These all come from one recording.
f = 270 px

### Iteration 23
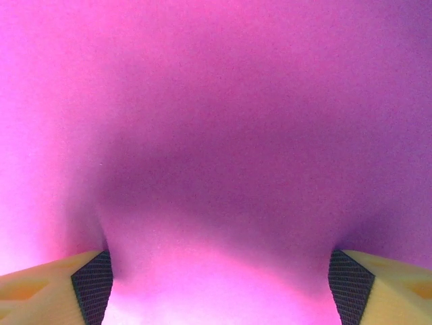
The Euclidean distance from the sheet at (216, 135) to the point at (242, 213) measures 2.7 centimeters.

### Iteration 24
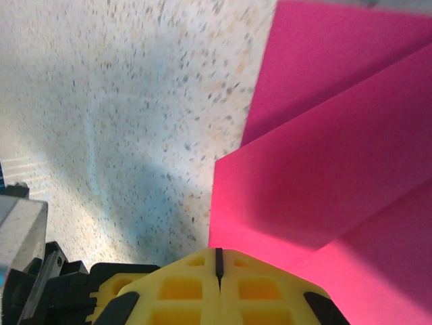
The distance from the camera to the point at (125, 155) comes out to 19.0 centimeters.
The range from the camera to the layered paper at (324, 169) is 9.4 centimeters.
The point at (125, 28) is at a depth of 15.9 centimeters.
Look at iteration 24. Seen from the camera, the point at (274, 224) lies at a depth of 11.2 centimeters.
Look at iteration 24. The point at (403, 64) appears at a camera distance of 7.2 centimeters.
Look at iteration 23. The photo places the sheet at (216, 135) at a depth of 7.8 centimeters.
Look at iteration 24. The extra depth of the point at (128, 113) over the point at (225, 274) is 10.4 centimeters.
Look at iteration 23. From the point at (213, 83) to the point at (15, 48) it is 5.5 centimeters.
